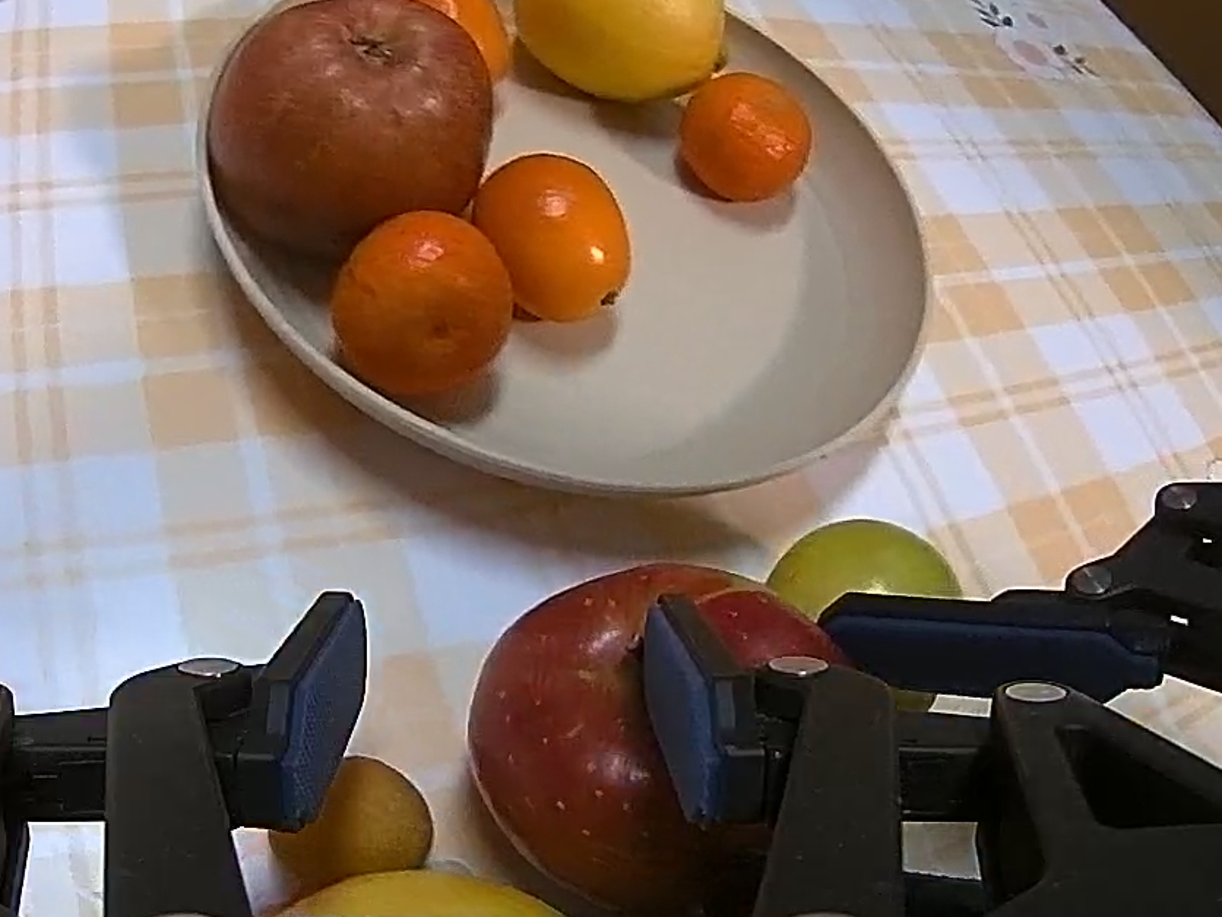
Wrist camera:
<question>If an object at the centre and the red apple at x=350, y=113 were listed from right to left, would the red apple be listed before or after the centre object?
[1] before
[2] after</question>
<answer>2</answer>
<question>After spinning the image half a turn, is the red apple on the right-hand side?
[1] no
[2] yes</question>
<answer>2</answer>
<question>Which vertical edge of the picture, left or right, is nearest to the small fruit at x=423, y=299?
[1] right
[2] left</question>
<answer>2</answer>
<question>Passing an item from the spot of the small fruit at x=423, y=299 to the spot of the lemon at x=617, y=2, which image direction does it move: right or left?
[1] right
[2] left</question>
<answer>1</answer>
